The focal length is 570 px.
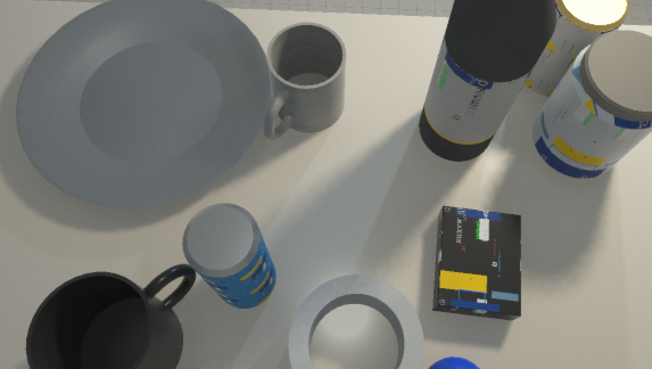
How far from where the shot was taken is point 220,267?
0.392 meters

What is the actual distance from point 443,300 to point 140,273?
10.61 inches

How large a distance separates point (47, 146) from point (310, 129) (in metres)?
0.249

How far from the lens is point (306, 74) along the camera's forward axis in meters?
0.598

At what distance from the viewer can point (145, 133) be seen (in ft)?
1.884

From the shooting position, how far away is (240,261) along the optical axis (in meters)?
0.393

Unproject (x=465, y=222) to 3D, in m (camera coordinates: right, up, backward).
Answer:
(0.127, -0.035, -0.512)

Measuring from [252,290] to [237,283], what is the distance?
0.042 metres

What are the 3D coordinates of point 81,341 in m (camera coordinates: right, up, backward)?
(-0.205, -0.131, -0.501)

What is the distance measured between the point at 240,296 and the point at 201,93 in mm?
231

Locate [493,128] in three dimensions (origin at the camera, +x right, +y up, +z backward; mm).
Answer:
(151, 51, -506)

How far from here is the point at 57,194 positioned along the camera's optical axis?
0.556 meters

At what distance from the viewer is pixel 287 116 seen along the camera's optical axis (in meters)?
0.555

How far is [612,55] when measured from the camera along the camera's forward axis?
0.452 metres

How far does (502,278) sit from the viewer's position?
19.41 inches

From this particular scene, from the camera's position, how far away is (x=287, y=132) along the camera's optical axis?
0.578 metres
